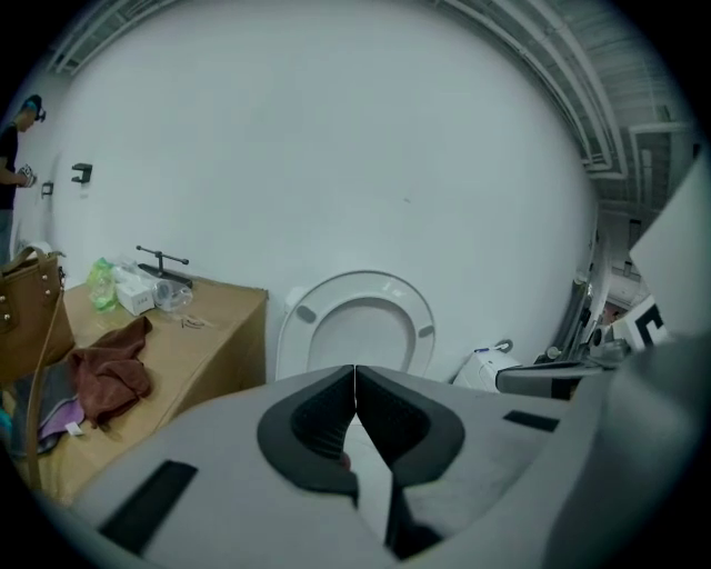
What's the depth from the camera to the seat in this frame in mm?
approx. 366 millimetres

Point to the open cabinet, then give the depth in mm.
I don't see the open cabinet anywhere in the frame.

